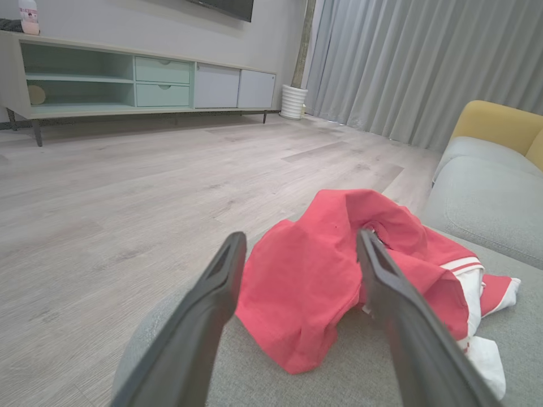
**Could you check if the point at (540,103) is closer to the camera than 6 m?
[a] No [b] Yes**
b

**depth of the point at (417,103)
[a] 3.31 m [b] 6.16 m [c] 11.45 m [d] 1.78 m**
a

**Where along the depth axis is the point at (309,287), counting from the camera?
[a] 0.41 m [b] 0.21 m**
b

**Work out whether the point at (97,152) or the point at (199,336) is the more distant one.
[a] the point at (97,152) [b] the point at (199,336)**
a

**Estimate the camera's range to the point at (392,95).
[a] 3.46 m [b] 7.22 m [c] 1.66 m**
a

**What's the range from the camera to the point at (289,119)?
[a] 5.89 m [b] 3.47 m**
b

